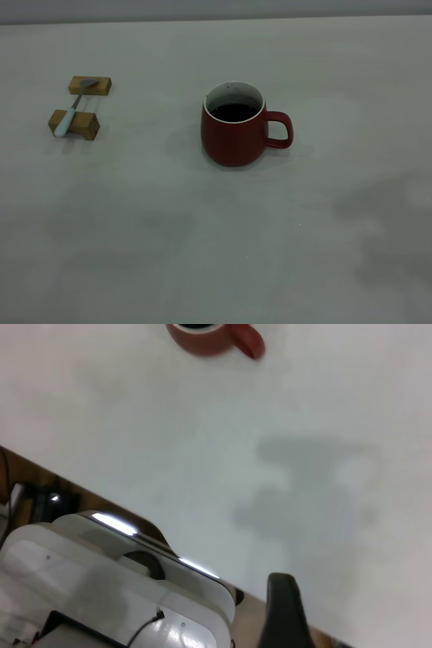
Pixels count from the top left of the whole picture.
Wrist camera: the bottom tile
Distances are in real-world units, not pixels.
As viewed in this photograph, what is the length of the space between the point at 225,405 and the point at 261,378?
0.06m

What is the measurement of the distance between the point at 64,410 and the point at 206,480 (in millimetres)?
211

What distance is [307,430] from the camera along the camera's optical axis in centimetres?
51.7

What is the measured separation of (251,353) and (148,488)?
21.6 cm

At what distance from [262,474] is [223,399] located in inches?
4.22

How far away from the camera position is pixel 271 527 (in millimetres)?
531

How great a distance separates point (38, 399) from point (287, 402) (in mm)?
327

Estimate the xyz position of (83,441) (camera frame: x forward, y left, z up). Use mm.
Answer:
(549, 172, 64)

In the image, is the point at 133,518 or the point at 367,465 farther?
the point at 133,518

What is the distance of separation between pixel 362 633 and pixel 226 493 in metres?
0.25

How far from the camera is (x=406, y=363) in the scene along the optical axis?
1.637 ft

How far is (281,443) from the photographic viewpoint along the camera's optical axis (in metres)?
0.52

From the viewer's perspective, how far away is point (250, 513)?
53.2 cm

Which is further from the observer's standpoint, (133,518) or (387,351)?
(133,518)

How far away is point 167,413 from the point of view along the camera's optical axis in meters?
0.54

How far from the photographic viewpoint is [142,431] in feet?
1.77

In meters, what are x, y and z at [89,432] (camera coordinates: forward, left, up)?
(0.547, 0.163, 0.076)

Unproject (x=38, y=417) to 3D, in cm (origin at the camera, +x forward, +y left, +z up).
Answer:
(55.3, 23.1, 9.6)

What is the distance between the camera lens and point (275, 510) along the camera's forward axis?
1.735 feet

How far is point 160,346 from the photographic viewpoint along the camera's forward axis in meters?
0.53
